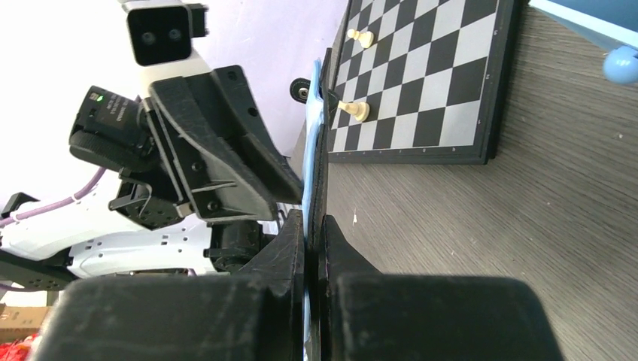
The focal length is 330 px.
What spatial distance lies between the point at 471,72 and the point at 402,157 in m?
0.098

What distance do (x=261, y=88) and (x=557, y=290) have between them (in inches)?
24.53

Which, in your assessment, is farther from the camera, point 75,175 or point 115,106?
point 75,175

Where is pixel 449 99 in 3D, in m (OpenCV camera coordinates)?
(0.111, -0.071, 0.280)

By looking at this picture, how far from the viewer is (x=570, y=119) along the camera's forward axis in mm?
207

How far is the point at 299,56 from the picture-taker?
674 mm

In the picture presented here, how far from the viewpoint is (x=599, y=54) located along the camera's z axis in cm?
19.9

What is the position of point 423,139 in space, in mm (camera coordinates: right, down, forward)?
(95, -39, 300)

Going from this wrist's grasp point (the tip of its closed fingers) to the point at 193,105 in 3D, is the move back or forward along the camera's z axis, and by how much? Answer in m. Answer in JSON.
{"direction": "forward", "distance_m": 0.065}

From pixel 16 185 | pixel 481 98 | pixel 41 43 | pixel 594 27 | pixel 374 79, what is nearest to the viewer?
pixel 594 27

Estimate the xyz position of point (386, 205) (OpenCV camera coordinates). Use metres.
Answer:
(0.074, 0.027, 0.368)

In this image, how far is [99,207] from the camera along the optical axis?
1.154 ft

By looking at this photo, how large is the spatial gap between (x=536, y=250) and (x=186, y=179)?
23.8cm

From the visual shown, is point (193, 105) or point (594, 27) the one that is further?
point (193, 105)

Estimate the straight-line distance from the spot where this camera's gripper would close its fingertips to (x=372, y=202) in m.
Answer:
0.253

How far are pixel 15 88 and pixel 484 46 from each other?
2.464 ft

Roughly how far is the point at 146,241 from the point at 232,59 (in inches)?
15.18

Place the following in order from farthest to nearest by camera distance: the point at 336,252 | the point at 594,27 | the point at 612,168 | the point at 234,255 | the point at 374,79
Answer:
the point at 234,255 > the point at 374,79 > the point at 612,168 > the point at 594,27 > the point at 336,252

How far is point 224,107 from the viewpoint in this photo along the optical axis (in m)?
0.229

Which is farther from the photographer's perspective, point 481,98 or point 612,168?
point 481,98

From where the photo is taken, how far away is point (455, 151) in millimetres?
263

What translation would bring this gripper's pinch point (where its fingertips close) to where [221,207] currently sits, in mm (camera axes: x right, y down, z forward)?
(-67, 1, 81)

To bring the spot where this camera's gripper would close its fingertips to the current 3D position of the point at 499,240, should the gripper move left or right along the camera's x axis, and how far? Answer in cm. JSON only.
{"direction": "right", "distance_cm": 13.3}

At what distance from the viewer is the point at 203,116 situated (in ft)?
0.743

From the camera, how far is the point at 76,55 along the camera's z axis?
57.4cm

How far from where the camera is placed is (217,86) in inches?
9.08

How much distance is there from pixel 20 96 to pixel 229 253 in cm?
50.3
